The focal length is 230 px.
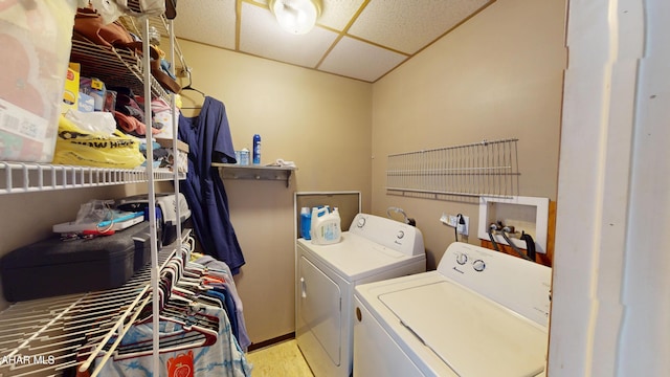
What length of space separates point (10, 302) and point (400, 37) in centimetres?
220

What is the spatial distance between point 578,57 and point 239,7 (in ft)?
5.68

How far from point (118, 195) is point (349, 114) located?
6.25 feet

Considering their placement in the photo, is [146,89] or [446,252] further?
[446,252]

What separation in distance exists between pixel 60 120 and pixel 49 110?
68mm

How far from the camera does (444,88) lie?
1.65 meters

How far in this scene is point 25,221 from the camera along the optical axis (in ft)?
2.20

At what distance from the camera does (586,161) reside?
0.28 metres

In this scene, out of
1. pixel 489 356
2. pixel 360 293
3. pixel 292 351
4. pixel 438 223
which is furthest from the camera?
pixel 292 351

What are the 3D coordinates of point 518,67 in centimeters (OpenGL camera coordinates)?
(99, 65, -123)

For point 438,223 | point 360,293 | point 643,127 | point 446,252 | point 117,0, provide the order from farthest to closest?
point 438,223 → point 446,252 → point 360,293 → point 117,0 → point 643,127

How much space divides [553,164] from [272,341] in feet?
7.97

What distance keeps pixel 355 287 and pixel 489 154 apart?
1.12m

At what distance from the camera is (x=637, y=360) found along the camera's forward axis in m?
0.24

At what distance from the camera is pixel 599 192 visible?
0.27m

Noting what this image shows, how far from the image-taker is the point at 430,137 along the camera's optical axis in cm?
176

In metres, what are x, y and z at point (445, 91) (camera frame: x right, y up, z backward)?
(0.79, 0.70, -1.64)

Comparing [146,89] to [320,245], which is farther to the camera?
[320,245]

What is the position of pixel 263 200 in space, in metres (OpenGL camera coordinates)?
(-0.64, -0.11, -2.05)

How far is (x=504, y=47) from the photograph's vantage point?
129 centimetres

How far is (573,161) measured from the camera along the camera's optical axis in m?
0.30

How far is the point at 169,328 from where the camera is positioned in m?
0.83
